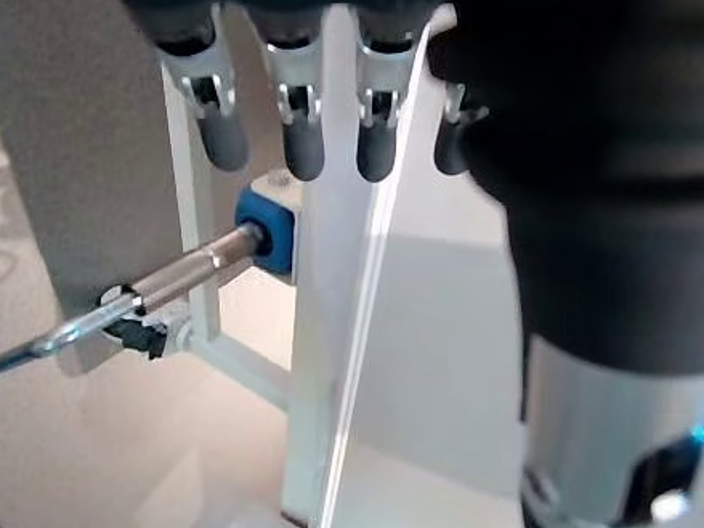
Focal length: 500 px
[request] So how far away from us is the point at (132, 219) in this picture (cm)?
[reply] 63.5 cm
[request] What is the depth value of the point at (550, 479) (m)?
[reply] 0.076 m
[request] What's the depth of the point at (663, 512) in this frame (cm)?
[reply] 7.0 cm
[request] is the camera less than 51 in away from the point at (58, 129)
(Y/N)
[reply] Y
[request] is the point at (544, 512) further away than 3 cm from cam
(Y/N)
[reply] Y
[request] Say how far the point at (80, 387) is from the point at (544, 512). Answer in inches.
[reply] 28.7 in
